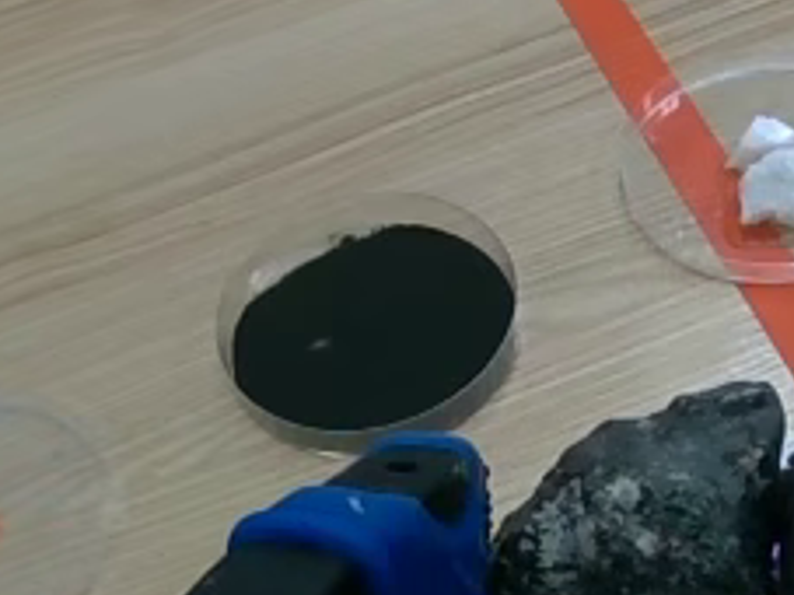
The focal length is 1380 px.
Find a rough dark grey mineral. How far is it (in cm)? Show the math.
Position in the image: (634, 558)
Opposite edges: (496, 543), (772, 553)
Size in pixels = √((772 - 496)² + (553 - 543)²) = 276 px
True size ≈ 2.7 cm
Depth = focal length × true size / size in pixels = 1380 × 2.7 / 276 = 13.5 cm
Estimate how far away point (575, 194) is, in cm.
42.6
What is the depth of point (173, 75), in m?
0.476
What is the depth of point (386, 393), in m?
0.388
